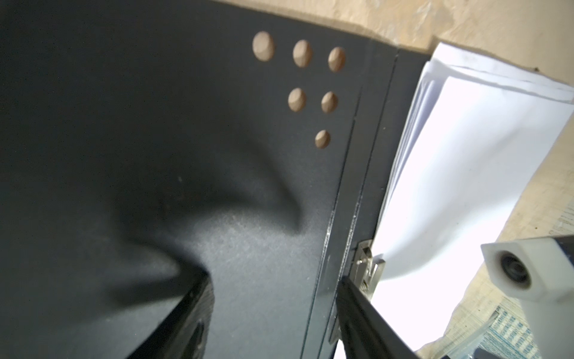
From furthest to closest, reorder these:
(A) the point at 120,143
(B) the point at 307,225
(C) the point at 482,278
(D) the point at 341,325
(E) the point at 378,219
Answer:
(C) the point at 482,278
(E) the point at 378,219
(B) the point at 307,225
(D) the point at 341,325
(A) the point at 120,143

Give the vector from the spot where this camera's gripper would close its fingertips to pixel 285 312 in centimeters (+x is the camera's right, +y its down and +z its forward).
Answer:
(0.6, 3.0, 3.1)

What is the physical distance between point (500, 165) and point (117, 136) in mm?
253

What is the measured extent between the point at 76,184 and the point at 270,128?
0.06 m

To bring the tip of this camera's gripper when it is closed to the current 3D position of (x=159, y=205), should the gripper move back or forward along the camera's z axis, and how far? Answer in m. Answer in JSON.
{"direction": "back", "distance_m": 0.021}

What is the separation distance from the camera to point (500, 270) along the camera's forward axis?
5.96 inches

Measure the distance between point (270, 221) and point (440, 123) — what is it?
0.11m

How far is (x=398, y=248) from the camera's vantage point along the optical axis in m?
0.15

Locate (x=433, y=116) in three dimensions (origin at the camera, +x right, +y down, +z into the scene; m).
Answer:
(0.086, -0.029, 0.111)

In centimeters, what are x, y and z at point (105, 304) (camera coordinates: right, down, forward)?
(-6.6, 4.7, 7.7)

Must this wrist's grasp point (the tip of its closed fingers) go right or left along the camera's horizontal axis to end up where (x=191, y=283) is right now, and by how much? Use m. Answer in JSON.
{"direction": "left", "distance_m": 0.038}

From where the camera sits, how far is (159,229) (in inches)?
3.00

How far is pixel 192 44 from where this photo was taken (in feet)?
0.20

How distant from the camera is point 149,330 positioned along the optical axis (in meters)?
0.09

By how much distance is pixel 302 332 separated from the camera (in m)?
0.14

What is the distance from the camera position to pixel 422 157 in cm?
12.1

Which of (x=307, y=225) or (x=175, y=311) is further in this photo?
(x=307, y=225)

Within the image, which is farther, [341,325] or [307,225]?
[307,225]

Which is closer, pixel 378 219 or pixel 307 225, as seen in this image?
pixel 307 225

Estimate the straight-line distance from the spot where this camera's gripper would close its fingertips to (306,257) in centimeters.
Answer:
2.7

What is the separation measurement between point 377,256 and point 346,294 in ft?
0.24

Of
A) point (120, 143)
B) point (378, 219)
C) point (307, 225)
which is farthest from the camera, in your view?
point (378, 219)

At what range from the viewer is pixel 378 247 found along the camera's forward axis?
139 mm

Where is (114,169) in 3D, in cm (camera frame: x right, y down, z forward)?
(-5.1, -0.1, 6.3)

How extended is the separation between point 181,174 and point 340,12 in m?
0.08

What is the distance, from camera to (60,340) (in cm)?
7.5

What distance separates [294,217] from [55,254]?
88 mm
